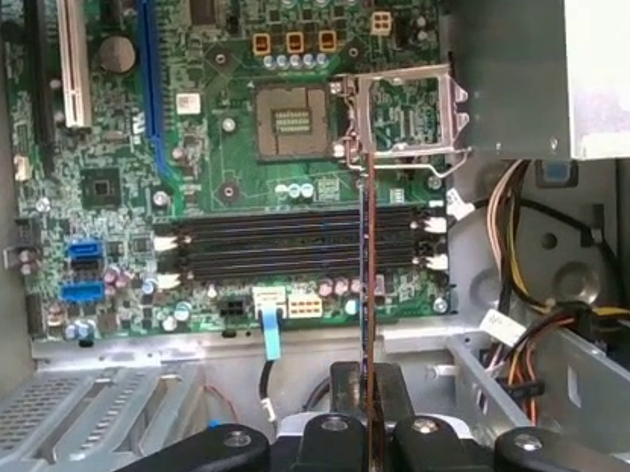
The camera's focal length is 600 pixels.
Report the depth value at pixel x=199, y=175. Use a full sentence. -> In this image, the depth of pixel x=199, y=175 is roughly 34.0 cm.
Measure the straight-line distance from pixel x=15, y=449 to pixel x=199, y=175. Use a full sentence. -> The straight-line distance between pixel x=15, y=449 and pixel x=199, y=175 is 16.0 cm.
I need to know which of pixel x=249, y=352 and pixel x=488, y=122 is farther from the camera. Use a full sentence. -> Depth comparison of pixel x=249, y=352 and pixel x=488, y=122: the farther is pixel x=249, y=352.
Depth to pixel x=545, y=35, please. Use a full sentence. -> Pixel x=545, y=35 is at a depth of 21.2 cm.
Could you check which is nearer to the camera, pixel x=15, y=449 or pixel x=354, y=111? Use a full sentence. -> Measured from the camera, the closer of pixel x=15, y=449 and pixel x=354, y=111 is pixel x=15, y=449.
Estimate how far from the lens pixel x=384, y=431 is. Use a full sentence. -> The camera is separated from pixel x=384, y=431 by 12.4 cm.
